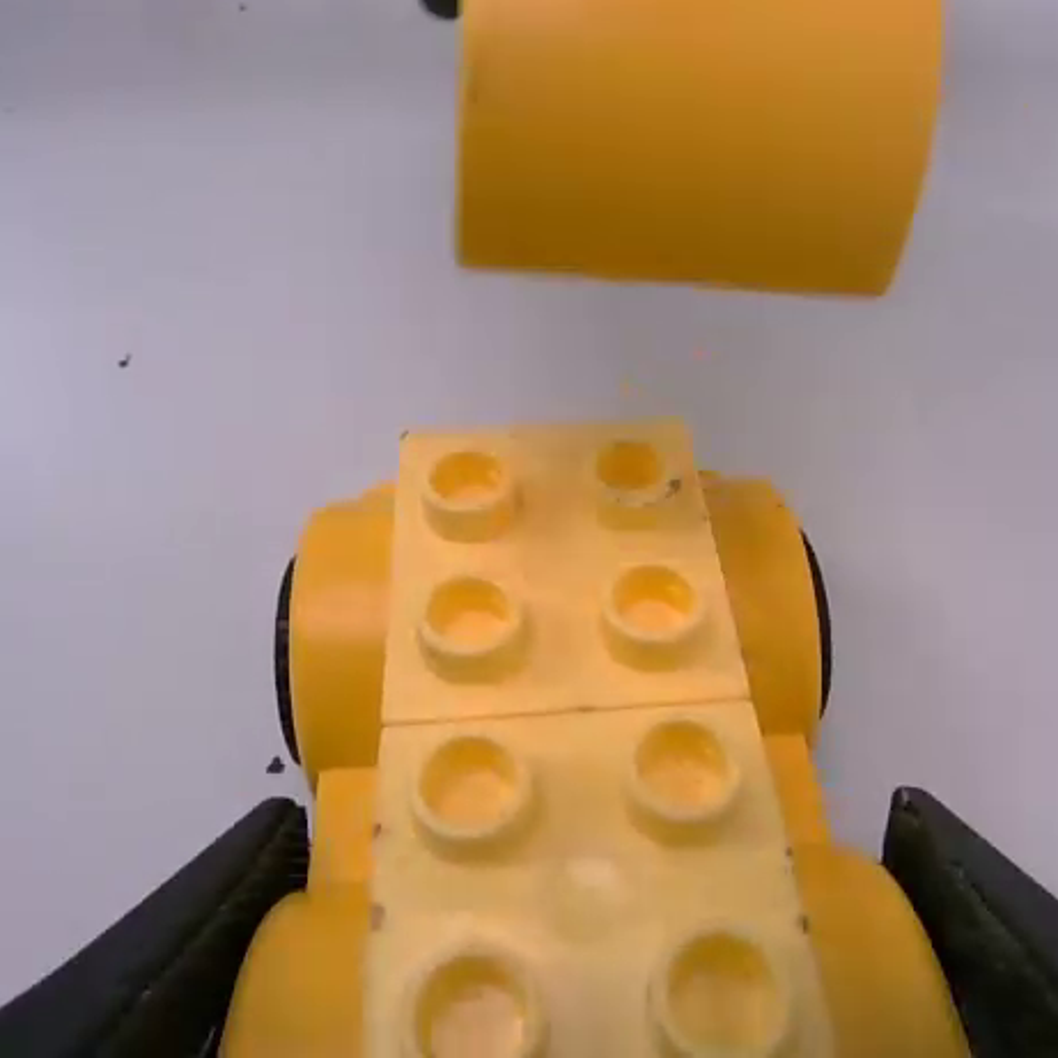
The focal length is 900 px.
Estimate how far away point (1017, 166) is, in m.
0.221
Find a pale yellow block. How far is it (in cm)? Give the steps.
Pixel: (561, 574)
Opposite edges: (393, 580), (715, 557)
Size in the image = √((715 − 393)² + (580 − 557)²) = 323 px
Actual size ≈ 3.1 cm
Depth = focal length × actual size ÷ size in the image = 900 × 3.1 ÷ 323 = 8.6 cm
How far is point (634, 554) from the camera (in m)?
0.088
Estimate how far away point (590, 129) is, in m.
0.061
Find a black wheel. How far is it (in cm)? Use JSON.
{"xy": [285, 593], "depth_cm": 10.3}
